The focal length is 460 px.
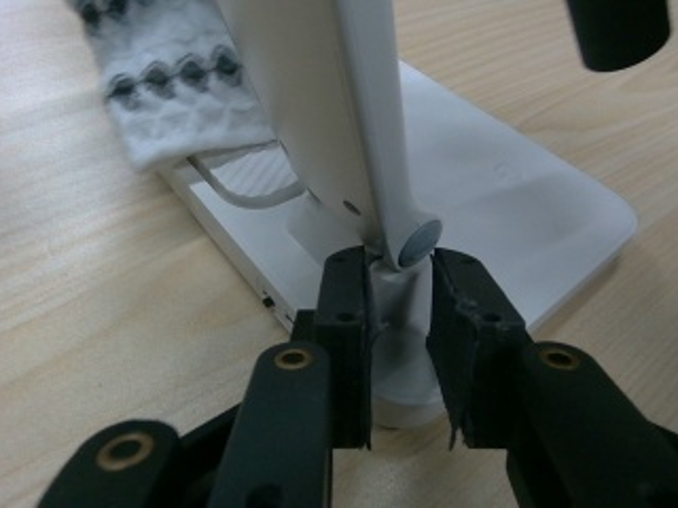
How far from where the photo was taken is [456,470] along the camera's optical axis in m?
0.109

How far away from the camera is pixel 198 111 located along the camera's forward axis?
0.468ft

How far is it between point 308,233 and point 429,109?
94 mm

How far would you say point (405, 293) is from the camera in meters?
0.094

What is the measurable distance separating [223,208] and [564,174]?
12.0 centimetres

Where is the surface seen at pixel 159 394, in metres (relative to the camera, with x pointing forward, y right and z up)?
(0.119, -0.045, -0.036)

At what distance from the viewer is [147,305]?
13.6 cm

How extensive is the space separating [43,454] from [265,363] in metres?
0.078

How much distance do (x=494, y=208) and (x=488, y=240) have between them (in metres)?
0.016

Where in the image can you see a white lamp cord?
(234, 191)

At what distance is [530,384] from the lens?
0.062 m

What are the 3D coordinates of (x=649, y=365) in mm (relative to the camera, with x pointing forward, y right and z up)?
(129, 91, -33)

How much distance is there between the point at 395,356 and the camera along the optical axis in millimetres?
93

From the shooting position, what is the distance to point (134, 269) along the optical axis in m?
0.145

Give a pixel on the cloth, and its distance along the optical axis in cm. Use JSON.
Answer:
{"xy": [170, 85], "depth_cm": 14.2}

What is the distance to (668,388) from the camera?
124 mm

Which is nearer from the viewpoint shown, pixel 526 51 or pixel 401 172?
pixel 401 172

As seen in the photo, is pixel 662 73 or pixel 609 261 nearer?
pixel 609 261

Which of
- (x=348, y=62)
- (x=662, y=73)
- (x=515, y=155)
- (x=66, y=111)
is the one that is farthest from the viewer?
(x=662, y=73)
